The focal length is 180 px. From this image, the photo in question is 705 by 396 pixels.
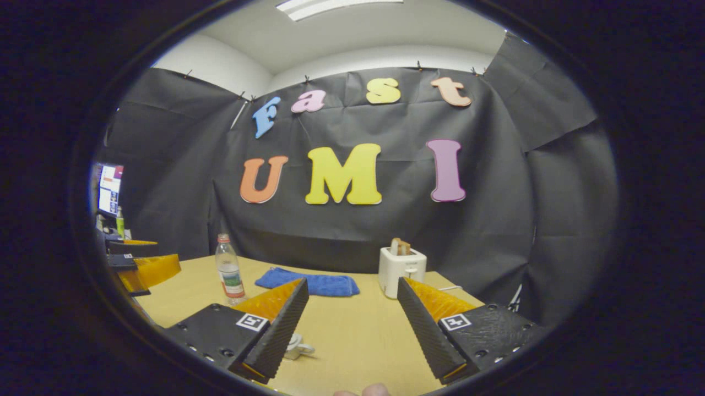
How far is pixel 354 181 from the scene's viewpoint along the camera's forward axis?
0.82 m

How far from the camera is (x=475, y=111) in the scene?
0.62 meters

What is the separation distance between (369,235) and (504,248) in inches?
26.16

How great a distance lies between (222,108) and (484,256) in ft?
7.22

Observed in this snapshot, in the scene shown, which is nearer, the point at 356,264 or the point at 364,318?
the point at 364,318

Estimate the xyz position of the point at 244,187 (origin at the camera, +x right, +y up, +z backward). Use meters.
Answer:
(-0.720, 0.214, -1.066)

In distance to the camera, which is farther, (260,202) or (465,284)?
(260,202)

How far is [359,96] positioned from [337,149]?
16.89 inches

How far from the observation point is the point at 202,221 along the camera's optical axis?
106.1 cm

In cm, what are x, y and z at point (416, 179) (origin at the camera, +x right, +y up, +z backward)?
(28.3, 17.6, -73.1)

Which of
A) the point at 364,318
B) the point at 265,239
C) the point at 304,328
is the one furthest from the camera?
the point at 265,239

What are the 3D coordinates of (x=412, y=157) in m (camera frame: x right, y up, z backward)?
(0.278, 0.297, -0.747)

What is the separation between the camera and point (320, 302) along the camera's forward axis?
0.49 meters

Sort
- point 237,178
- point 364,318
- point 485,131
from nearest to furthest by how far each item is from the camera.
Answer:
point 364,318 → point 485,131 → point 237,178

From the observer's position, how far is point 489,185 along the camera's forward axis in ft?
2.07

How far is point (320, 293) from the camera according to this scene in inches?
20.88

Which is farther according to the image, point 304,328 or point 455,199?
point 455,199

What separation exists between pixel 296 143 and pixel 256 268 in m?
0.81

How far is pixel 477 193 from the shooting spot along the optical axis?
651 millimetres

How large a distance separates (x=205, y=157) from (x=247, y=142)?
0.41 m

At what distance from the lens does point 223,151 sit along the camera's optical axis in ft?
3.93

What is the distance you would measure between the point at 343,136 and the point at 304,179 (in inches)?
13.06

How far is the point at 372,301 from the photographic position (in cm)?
51.7
